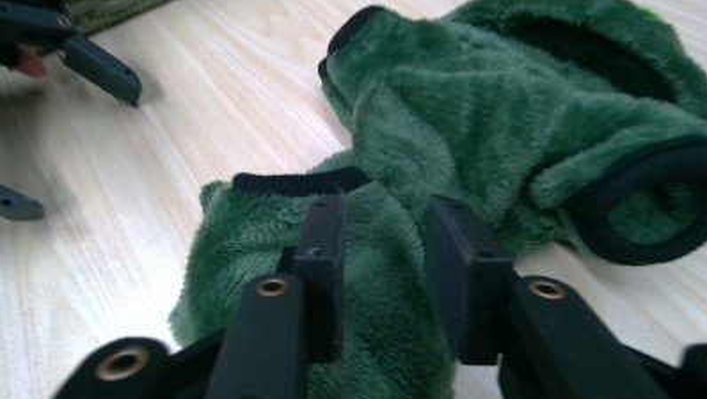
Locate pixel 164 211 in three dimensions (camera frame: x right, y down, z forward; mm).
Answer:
(-92, 6, 187)

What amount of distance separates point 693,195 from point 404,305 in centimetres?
10.0

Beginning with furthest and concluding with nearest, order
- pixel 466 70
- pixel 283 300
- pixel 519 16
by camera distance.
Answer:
1. pixel 519 16
2. pixel 466 70
3. pixel 283 300

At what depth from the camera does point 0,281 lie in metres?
0.17

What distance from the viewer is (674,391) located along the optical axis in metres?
0.06

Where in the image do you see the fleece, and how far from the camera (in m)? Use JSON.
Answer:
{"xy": [381, 277], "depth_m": 0.098}

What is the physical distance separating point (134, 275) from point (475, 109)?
16.0cm

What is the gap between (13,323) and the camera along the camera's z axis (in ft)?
0.54

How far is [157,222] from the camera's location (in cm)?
18.4

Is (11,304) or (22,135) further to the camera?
(22,135)

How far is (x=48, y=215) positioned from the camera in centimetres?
19.2

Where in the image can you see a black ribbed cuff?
(301,179)

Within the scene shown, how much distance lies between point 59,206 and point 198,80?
10.3cm

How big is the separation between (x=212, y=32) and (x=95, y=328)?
19.6 cm

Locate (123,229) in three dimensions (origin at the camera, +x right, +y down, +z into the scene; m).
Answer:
(-0.111, 0.015, 0.183)

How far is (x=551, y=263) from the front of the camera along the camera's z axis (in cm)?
15.9

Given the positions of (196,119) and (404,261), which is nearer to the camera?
(404,261)

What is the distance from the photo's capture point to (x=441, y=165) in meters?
0.14

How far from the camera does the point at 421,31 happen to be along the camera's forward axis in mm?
175
